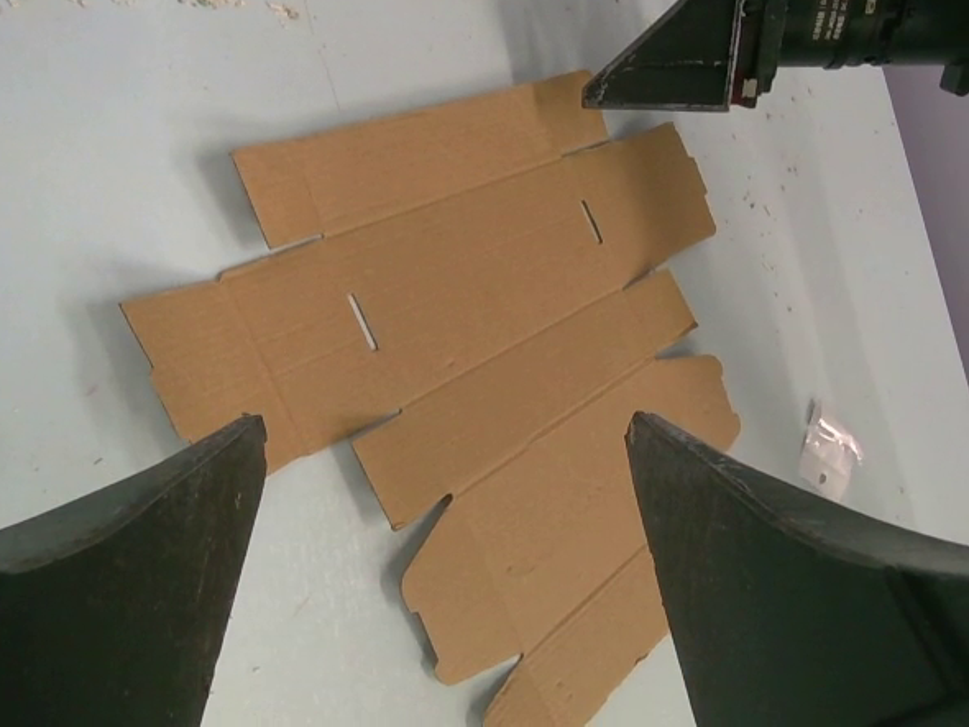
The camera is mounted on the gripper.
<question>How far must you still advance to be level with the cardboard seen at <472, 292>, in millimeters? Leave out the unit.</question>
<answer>164</answer>
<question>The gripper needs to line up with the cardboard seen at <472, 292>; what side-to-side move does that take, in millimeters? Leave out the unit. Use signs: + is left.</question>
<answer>-16</answer>
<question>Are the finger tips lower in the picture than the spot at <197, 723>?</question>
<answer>no</answer>
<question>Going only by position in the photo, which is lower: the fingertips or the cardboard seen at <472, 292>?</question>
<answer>the fingertips</answer>
